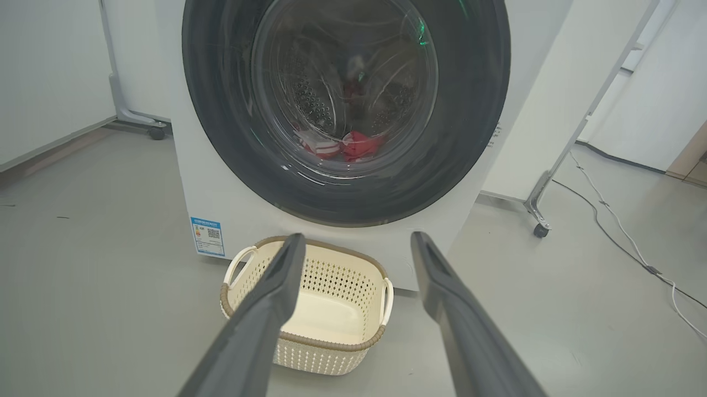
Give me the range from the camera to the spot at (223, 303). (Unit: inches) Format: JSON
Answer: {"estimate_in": 15.3}
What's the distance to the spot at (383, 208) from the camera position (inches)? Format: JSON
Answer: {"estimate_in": 18.2}
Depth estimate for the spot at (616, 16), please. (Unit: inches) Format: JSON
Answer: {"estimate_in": 29.3}
